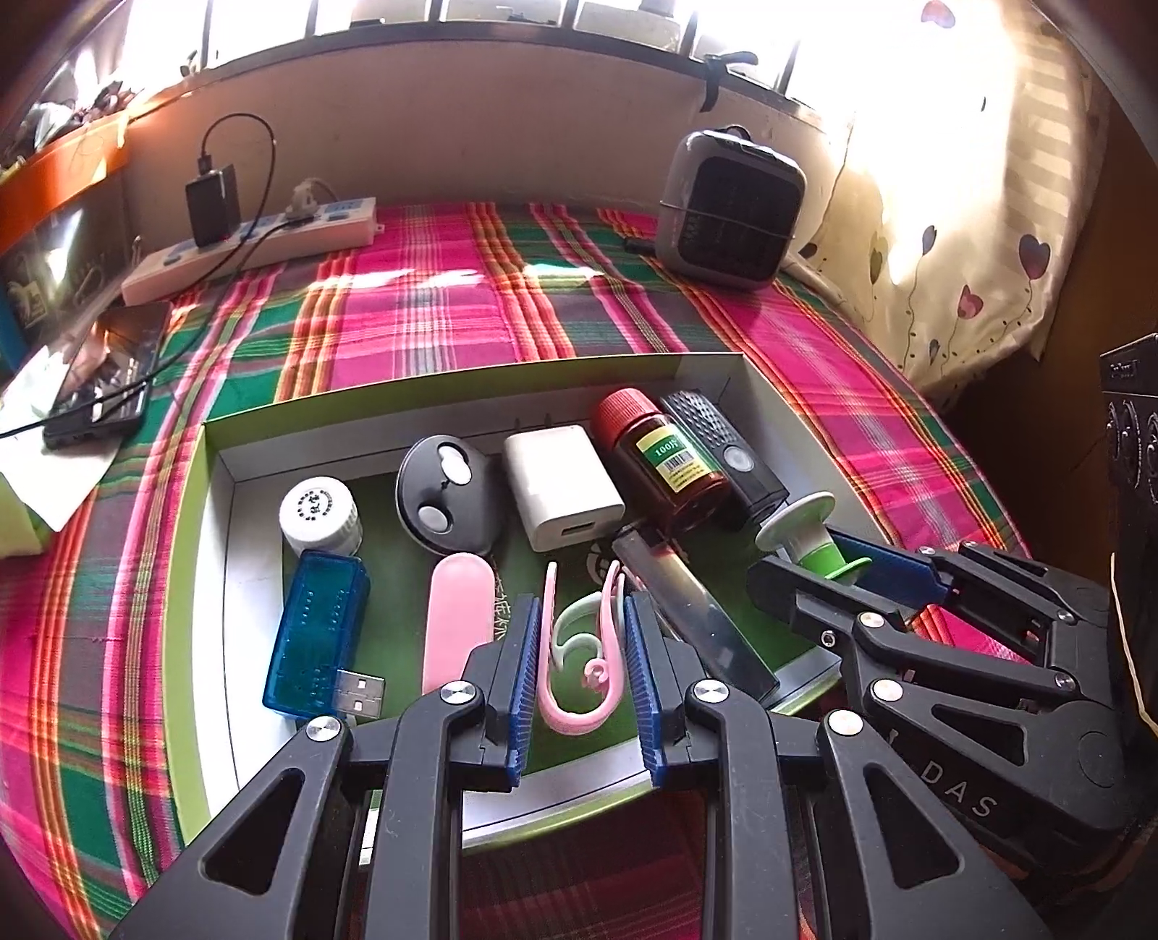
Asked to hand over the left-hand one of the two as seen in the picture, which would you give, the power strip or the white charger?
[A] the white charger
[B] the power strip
[B] the power strip
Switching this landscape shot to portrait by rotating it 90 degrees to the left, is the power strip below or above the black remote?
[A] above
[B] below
[B] below
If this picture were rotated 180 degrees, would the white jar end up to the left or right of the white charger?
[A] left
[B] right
[B] right
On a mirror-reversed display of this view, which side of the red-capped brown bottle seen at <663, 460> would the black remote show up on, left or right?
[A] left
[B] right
[B] right
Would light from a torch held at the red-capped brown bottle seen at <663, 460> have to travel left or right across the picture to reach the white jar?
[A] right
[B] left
[B] left
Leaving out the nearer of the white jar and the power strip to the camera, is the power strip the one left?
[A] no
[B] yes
[B] yes
